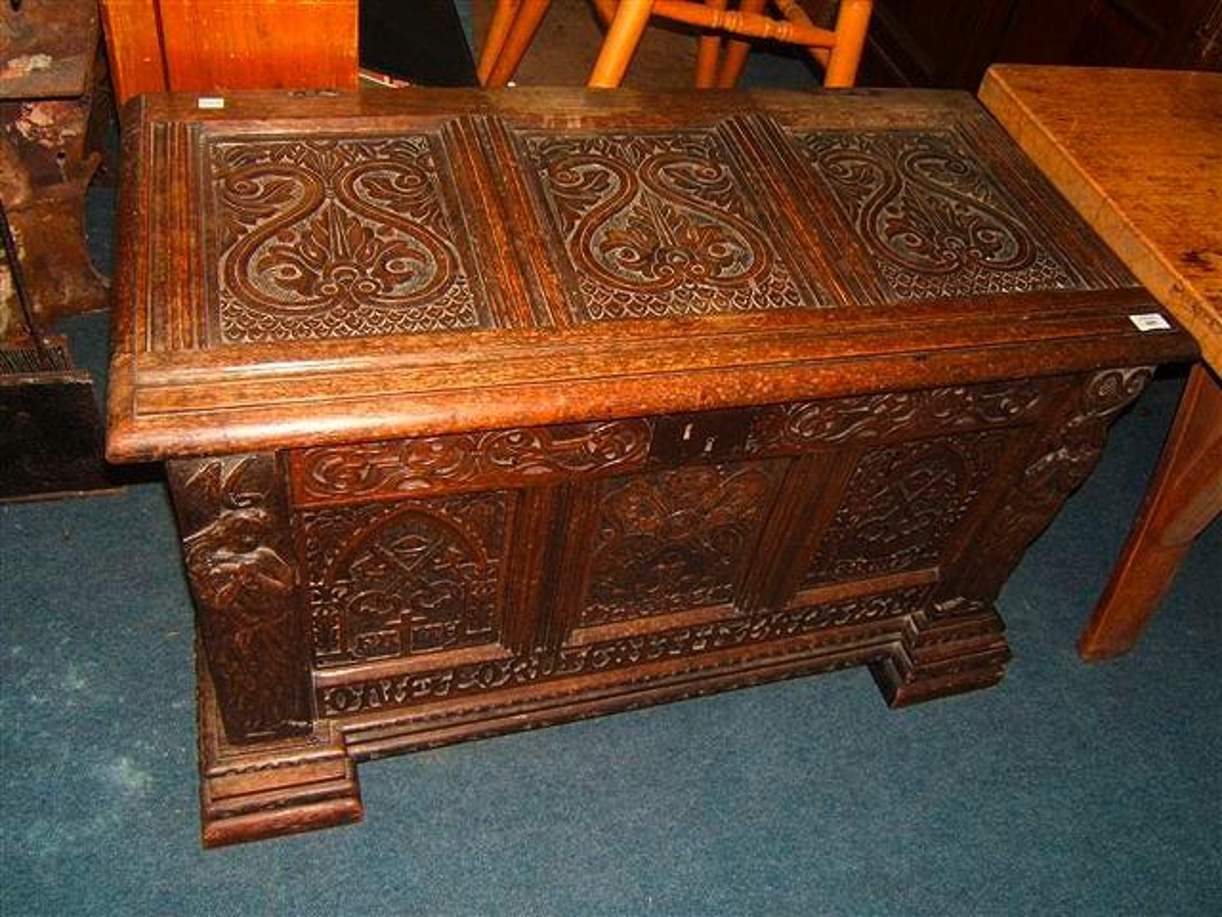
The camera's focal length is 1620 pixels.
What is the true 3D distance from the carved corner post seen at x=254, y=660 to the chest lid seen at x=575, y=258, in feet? 2.0 feet.
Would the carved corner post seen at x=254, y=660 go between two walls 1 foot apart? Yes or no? Yes.
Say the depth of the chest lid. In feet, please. 6.2 feet.
